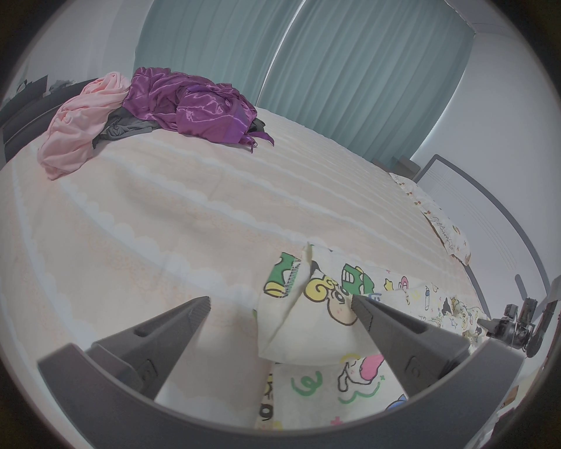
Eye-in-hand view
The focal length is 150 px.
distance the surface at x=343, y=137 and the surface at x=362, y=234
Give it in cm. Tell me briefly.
I get 141.1 cm.
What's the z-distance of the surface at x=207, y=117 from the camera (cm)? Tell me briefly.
Roughly 22.7 cm.
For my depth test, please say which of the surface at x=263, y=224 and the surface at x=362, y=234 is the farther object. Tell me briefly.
I think the surface at x=362, y=234.
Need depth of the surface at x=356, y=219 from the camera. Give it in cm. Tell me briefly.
About 24.5 cm from the camera.
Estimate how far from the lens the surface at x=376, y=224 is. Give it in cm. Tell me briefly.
Somewhere near 26.7 cm.
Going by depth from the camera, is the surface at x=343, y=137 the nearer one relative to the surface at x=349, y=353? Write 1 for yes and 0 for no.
0
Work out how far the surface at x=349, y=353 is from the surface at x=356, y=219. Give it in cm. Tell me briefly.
Roughly 21.3 cm in a straight line.
